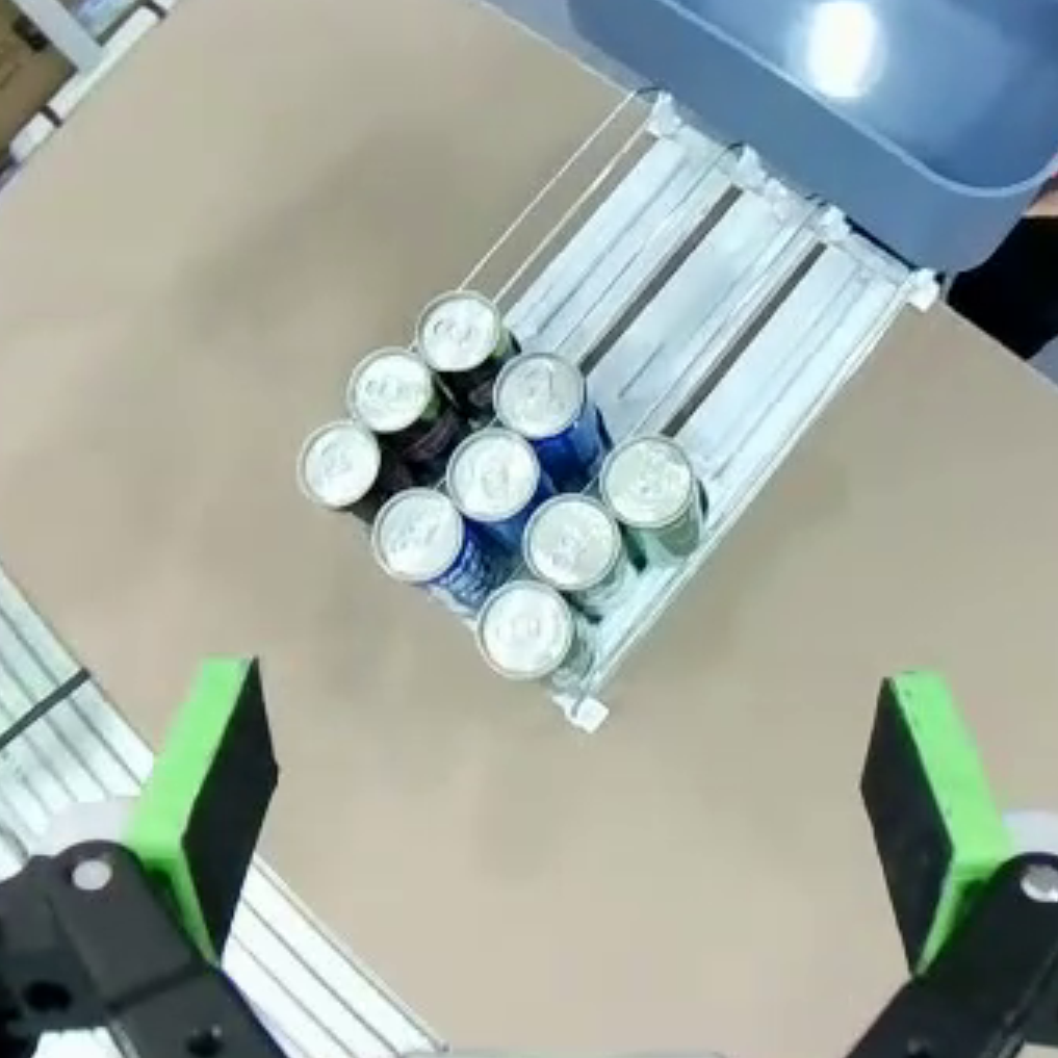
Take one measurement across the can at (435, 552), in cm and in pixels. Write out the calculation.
Actual span ≈ 4.6 cm
Edge pixels: (407, 582), (465, 521)
Span in the image = √((465 - 407)² + (582 - 521)²) = 84 px
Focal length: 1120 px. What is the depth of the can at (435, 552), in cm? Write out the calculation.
Distance from the camera = focal length · actual span / span in the image = 1120 · 4.6 / 84 = 61.3 cm
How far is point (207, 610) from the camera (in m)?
0.765
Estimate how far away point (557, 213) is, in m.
0.816
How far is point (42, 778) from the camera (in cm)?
87.6
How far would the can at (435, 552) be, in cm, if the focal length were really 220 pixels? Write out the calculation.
Distance from the camera = focal length · actual span / span in the image = 220 · 4.6 / 84 = 12.0 cm
